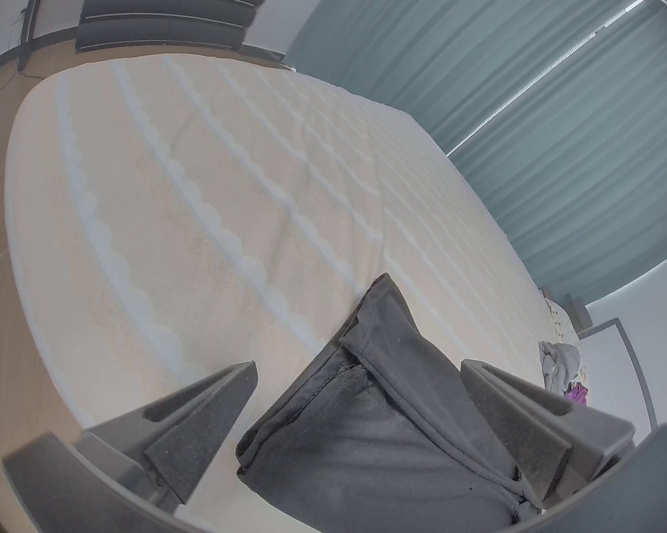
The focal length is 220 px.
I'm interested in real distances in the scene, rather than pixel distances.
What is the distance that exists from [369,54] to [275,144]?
5.638ft

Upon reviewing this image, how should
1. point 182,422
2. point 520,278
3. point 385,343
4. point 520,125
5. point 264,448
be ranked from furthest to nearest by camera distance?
1. point 520,125
2. point 520,278
3. point 385,343
4. point 264,448
5. point 182,422

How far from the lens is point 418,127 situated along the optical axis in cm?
102.8

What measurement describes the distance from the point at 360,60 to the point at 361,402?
198.6 centimetres

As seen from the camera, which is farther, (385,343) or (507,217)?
(507,217)

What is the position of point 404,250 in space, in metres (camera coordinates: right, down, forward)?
(0.099, -0.023, 0.301)

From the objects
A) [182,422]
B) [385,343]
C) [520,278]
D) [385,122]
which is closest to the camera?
[182,422]

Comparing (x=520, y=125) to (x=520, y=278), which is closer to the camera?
(x=520, y=278)

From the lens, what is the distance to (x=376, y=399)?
0.15 meters

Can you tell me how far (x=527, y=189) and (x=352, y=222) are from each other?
157.9 centimetres

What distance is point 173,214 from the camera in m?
0.15

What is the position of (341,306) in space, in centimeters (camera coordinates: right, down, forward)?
(0.7, 3.6, 19.9)

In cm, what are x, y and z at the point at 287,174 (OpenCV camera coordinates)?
(-5.3, -10.2, 23.7)

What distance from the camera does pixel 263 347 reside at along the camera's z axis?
0.477 ft

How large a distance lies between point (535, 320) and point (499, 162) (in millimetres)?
1067

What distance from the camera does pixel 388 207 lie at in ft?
1.08

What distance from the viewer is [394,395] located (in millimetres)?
162

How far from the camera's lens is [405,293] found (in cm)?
25.9

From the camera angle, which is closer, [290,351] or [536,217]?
[290,351]

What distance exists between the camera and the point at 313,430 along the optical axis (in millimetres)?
124

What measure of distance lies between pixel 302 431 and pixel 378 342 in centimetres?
8.7

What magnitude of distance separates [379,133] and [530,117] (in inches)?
50.55

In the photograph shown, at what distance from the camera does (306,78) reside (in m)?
0.43
